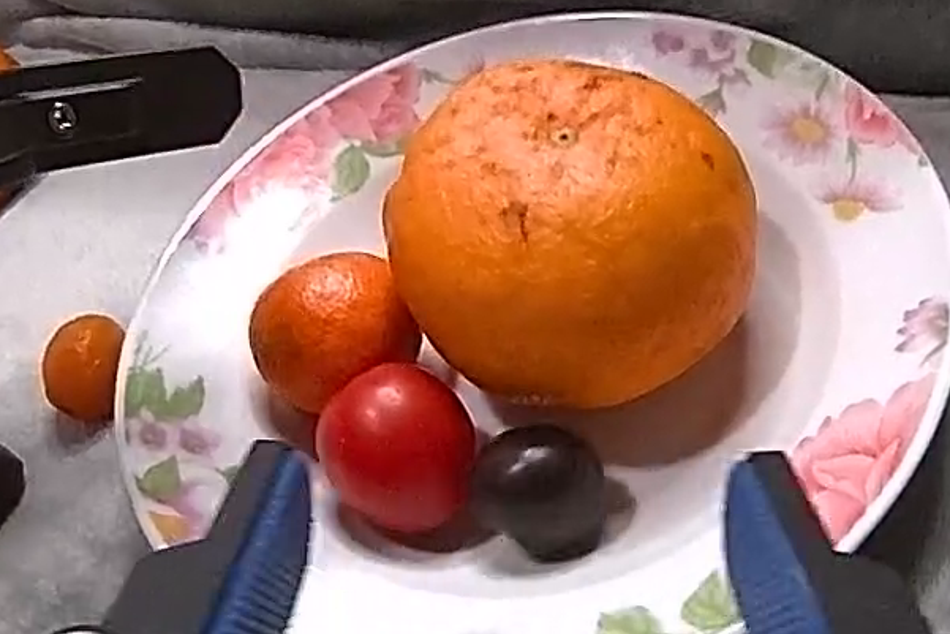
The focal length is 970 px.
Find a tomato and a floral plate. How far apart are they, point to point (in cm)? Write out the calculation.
Tomato: pixel (392, 433), depth: about 17.5 cm
Floral plate: pixel (840, 354), depth: about 17.8 cm
Offset in the image plane: about 8.6 cm
Depth offset = 17.8 - 17.5 = 0.3 cm
Distance = sqrt(offset in the image plane^2 + depth offset^2) = sqrt(8.6^2 + 0.3^2) = 8.6 cm
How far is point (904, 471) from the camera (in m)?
0.141
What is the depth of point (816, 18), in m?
0.250
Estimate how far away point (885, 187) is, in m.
0.192
